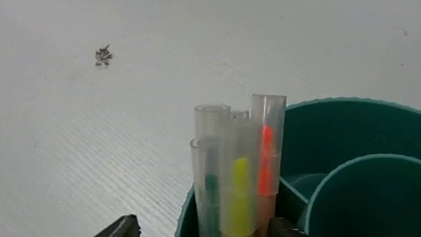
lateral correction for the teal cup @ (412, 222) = right
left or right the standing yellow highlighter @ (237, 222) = right
